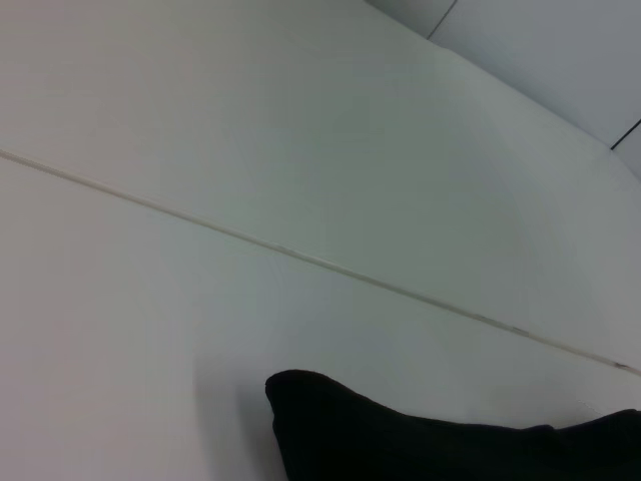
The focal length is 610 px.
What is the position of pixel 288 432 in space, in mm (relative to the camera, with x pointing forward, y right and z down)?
(229, -9, 71)

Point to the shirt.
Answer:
(421, 441)

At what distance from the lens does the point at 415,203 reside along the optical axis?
1.449 ft

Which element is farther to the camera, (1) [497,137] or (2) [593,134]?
(2) [593,134]

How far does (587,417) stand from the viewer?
0.368 metres

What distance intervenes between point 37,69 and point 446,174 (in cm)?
33.2

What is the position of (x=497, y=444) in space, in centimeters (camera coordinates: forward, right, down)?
(29.3, 8.7, 9.5)

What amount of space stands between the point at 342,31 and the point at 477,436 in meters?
0.472

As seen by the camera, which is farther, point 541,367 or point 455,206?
point 455,206

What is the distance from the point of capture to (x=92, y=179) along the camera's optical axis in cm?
26.6

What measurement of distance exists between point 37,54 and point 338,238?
0.596ft

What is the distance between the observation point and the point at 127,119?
0.312m

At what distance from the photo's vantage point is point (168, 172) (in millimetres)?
301

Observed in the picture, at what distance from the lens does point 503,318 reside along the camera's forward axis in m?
0.395

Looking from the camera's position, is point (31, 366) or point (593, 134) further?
point (593, 134)

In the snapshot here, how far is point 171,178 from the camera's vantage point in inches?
11.77

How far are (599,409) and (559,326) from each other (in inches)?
2.71

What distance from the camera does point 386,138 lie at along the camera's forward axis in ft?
1.640
